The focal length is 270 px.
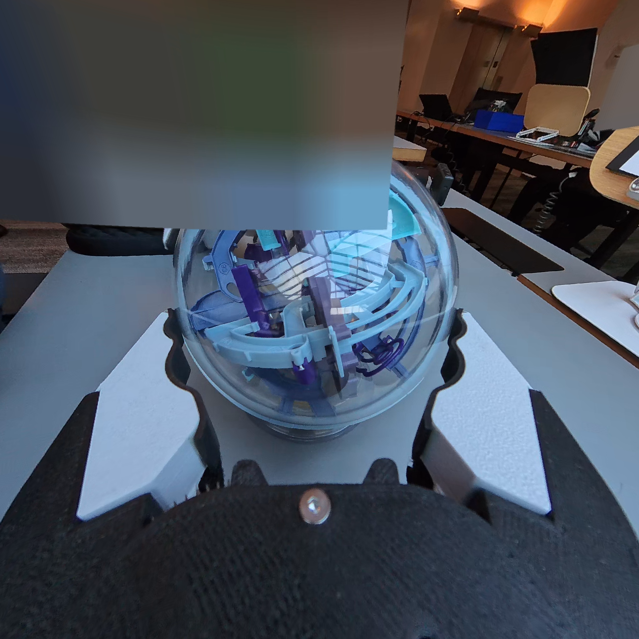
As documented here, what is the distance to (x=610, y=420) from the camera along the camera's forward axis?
22.5 centimetres

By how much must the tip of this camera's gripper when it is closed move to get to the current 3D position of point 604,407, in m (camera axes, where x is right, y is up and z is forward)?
(0.250, -0.090, 0.081)

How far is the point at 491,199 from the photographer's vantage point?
3.165 metres

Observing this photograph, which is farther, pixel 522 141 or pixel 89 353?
pixel 522 141

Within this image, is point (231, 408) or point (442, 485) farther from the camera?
point (231, 408)

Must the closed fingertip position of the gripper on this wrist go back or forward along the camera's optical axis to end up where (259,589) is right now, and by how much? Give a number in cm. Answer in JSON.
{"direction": "back", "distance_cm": 11.2}

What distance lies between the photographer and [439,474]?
6.8 cm

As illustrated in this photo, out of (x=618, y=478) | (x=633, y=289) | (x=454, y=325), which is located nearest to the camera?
(x=454, y=325)

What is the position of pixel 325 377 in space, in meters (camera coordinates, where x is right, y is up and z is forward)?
(0.003, -0.025, 0.113)

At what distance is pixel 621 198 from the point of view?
0.285 metres

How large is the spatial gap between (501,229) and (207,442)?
628 mm

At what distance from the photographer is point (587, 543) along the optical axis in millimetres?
49

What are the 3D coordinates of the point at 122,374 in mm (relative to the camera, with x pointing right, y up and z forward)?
(-62, -17, 85)

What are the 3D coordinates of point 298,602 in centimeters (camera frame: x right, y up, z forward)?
(-0.3, -4.2, 4.0)

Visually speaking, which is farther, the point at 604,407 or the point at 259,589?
the point at 604,407

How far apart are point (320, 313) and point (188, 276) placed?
61mm

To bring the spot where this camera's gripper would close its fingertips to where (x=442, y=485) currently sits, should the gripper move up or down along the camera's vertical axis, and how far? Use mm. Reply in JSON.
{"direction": "down", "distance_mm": 55}

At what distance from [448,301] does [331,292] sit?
53 millimetres

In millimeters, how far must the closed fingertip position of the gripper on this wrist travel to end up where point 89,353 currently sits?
206

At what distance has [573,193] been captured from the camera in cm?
141.3

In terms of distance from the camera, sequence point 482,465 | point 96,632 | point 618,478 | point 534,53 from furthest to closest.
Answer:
point 534,53
point 618,478
point 482,465
point 96,632

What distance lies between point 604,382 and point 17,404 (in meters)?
0.487

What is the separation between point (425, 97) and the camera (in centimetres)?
213.8

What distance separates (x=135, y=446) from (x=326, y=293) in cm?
7.4

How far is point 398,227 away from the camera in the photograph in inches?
4.43

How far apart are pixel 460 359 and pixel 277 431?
0.463 ft

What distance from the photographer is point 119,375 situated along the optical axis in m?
0.085
